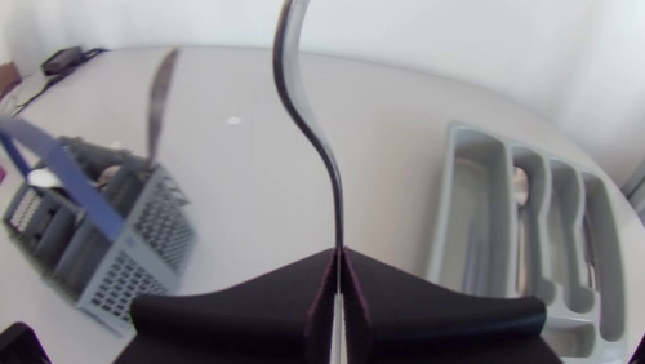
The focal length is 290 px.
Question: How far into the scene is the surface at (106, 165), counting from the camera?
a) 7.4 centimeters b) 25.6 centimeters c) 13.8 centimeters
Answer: b)

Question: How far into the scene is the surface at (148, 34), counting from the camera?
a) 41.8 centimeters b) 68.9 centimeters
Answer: b)

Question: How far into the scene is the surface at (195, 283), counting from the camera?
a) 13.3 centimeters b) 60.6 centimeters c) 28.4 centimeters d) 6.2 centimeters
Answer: c)

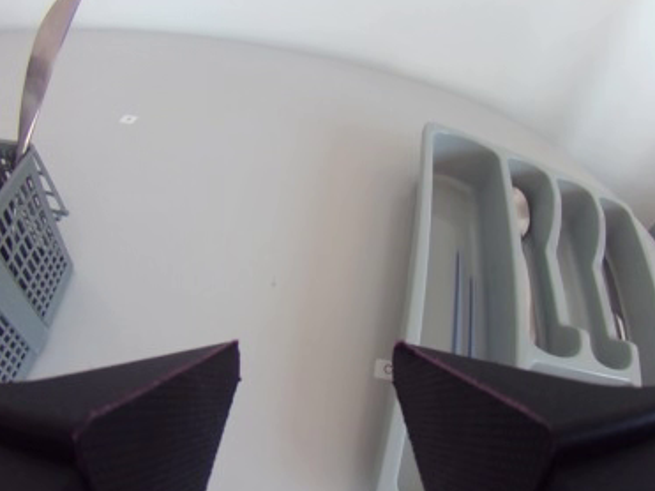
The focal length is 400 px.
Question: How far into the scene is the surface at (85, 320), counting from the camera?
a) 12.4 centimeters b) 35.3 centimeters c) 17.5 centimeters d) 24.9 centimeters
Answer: d)

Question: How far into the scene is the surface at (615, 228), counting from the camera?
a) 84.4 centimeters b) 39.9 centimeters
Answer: b)

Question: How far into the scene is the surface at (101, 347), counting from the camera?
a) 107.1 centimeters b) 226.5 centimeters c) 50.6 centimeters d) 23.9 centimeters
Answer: d)

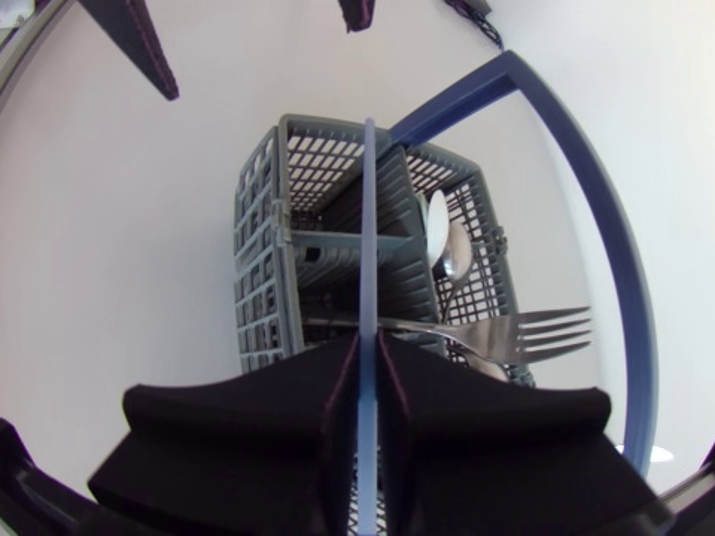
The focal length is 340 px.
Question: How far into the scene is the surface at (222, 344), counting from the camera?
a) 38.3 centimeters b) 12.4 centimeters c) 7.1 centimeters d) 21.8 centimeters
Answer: d)

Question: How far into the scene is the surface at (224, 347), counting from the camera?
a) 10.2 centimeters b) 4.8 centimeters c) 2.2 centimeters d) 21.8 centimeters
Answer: d)

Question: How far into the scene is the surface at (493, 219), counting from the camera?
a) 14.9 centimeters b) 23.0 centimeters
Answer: b)

